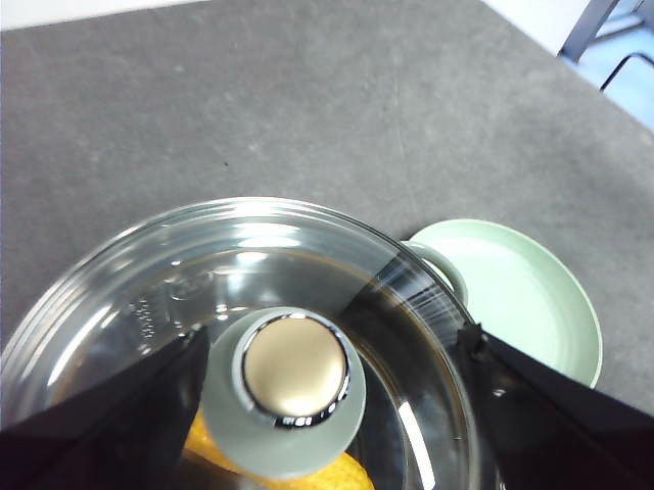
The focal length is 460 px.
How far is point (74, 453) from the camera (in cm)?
7.3
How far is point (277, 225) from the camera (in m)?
0.288
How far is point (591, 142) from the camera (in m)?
0.662
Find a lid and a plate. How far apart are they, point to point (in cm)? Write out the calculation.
Lid: pixel (212, 264), depth ~ 28.0 cm
Plate: pixel (525, 298), depth ~ 47.0 cm
Gap across the image ~ 27.0 cm
Depth gap = 47.0 - 28.0 = 19.0 cm
Straight-line distance = sqrt(gap across the image**2 + depth gap**2) = sqrt(27.0**2 + 19.0**2) = 33.0 cm
